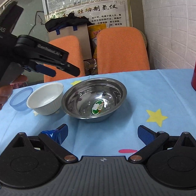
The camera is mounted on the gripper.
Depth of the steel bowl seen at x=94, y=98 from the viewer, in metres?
~0.296 m.
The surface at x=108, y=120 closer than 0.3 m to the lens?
Yes.
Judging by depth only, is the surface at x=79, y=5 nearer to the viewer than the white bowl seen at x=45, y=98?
No.
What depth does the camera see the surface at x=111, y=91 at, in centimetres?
~27.4 cm.
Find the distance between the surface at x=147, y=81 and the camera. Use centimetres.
~33.2 cm.
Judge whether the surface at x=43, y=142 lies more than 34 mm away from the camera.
Yes.
